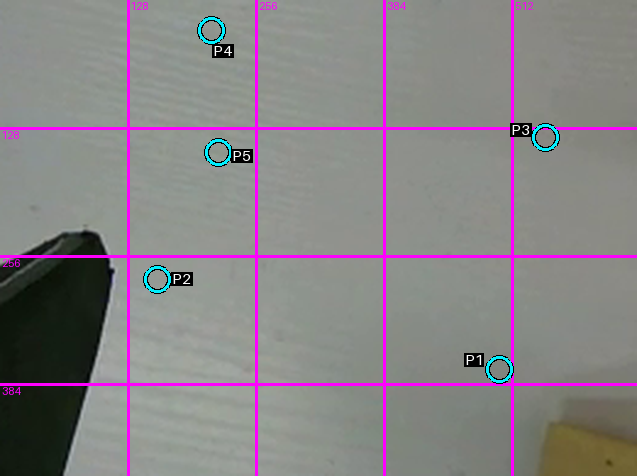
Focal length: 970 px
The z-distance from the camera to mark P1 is 26.2 cm.
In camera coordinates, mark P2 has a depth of 27.5 cm.
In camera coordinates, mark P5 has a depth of 26.5 cm.
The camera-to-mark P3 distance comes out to 24.8 cm.
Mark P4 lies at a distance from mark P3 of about 9.4 cm.
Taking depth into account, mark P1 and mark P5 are 9.6 cm apart.
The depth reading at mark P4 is 25.9 cm.
